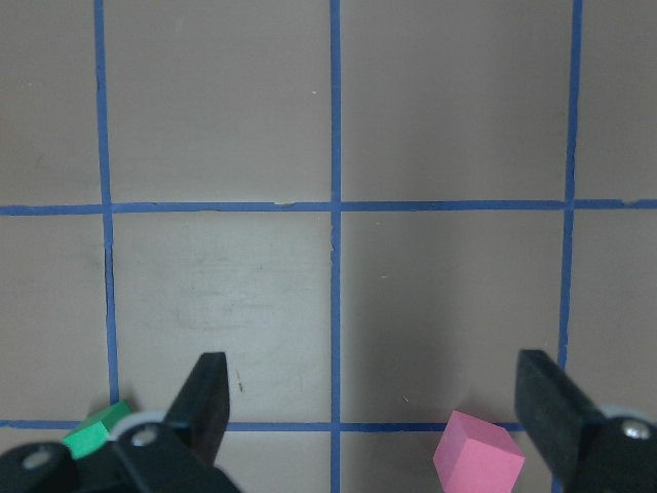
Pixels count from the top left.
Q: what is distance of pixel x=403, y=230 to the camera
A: 19.3 inches.
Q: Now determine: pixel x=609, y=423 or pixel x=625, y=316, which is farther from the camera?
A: Pixel x=625, y=316.
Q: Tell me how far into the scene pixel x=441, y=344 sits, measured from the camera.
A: 19.7 inches.
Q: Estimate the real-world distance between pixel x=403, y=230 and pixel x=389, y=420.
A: 7.9 inches.
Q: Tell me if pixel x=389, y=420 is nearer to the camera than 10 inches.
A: No.
